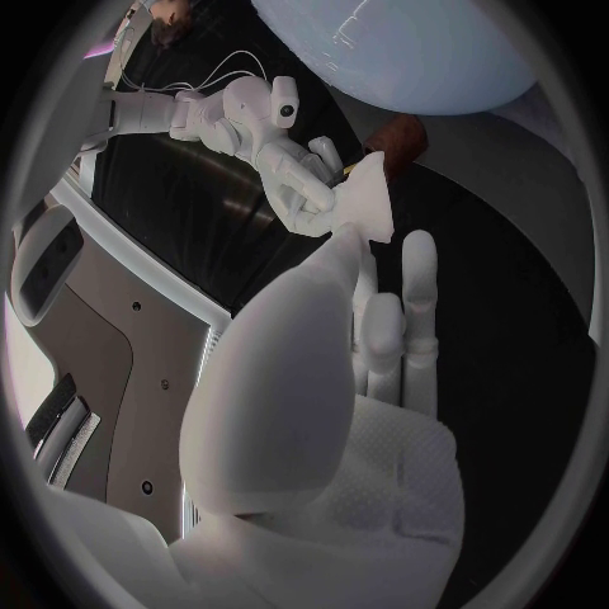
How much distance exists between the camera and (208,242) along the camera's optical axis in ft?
3.892

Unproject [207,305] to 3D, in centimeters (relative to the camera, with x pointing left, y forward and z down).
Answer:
(93.6, 147.8, -0.7)

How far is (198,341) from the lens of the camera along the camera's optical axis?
1.275 m

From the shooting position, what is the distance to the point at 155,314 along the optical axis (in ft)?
3.591

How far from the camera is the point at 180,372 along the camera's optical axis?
107.0cm

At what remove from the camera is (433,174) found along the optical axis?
0.855 feet

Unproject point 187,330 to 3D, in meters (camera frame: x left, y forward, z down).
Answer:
(1.000, 1.241, 0.165)

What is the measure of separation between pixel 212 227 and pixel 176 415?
1120 millimetres

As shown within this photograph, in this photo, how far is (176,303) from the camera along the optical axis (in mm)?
1264

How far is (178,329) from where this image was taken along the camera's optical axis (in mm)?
1189

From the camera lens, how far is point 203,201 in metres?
0.976

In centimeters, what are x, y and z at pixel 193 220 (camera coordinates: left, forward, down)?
(83.6, 105.8, -51.1)

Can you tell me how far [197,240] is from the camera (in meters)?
1.171
